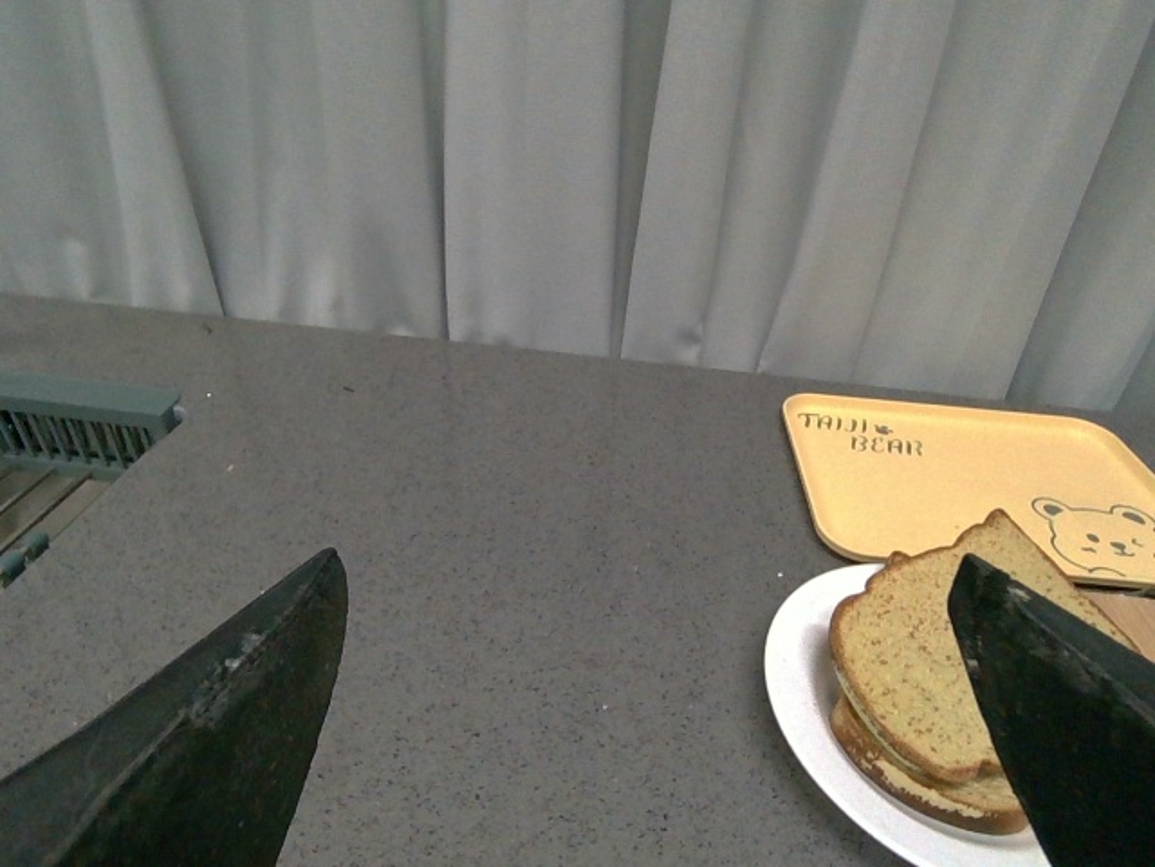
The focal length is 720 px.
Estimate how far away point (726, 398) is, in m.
0.701
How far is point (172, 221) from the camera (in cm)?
73.3
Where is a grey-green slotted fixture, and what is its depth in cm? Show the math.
Position in the image: (83, 423)
Endpoints: (82, 472), (91, 380)
Apparent size = √((91 − 82)² + (472 − 380)²) = 92 px
True size ≈ 8.6 cm
Distance from the camera = focal length × true size / apparent size = 720 × 8.6 / 92 = 67.3 cm
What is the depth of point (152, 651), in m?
0.416
